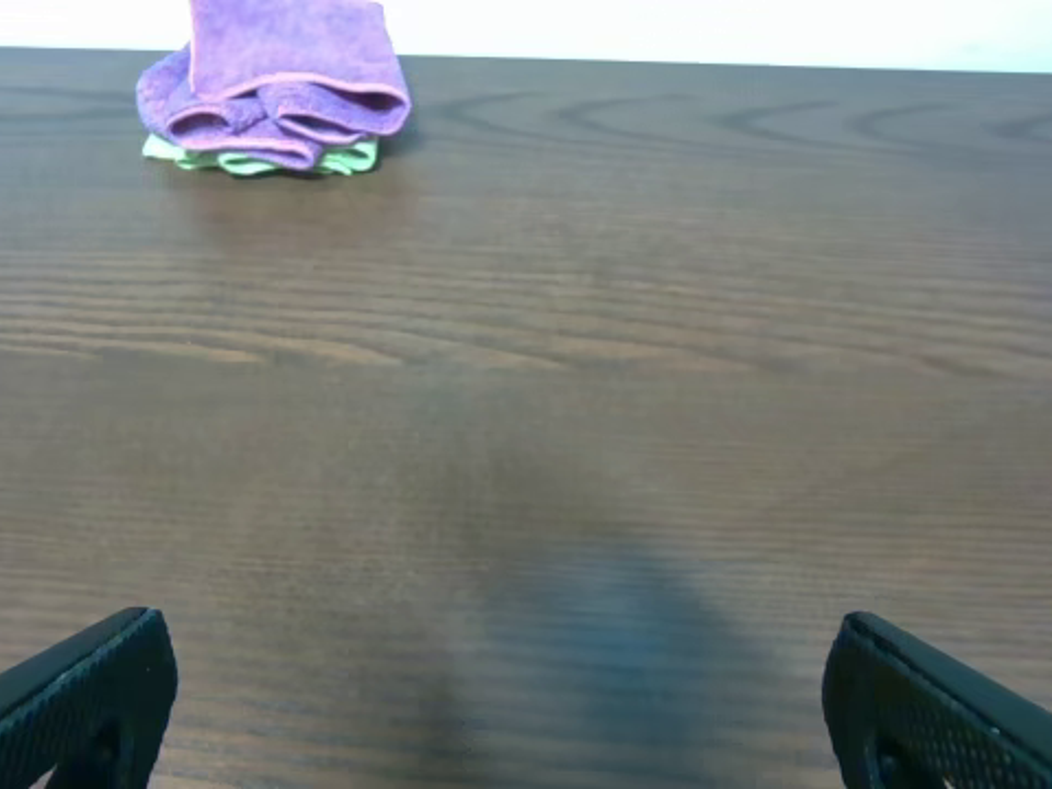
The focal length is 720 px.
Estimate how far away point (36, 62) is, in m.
0.53
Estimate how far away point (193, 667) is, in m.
0.22
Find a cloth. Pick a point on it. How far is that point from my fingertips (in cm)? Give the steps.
Where the fingertips would meet: at (487, 647), depth ≈ 9.5 cm
Cloth: at (281, 86), depth ≈ 39.2 cm
Ahead = object depth - fingertip depth = 39.2 - 9.5 = 29.7 cm
Right of the fingertips ≈ -11.7 cm
Down from the fingertips ≈ -20.5 cm
Total distance = √(ahead² + right² + down²) = √(29.7² + (-11.7)² + (-20.5)²) = 37.9 cm
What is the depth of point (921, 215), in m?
0.41
